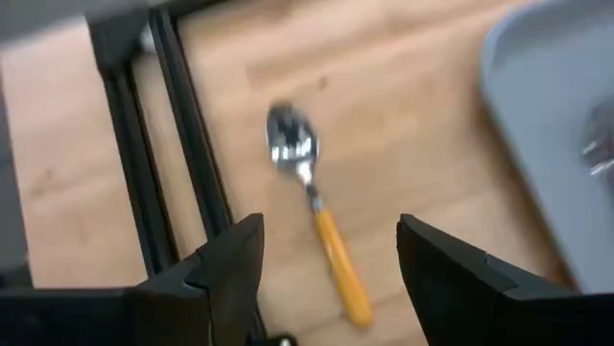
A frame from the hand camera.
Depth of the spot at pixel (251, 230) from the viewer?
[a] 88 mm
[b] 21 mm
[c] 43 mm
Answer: [a]
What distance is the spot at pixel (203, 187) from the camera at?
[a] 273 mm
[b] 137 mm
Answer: [a]
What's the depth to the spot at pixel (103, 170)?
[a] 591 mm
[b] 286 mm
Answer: [b]
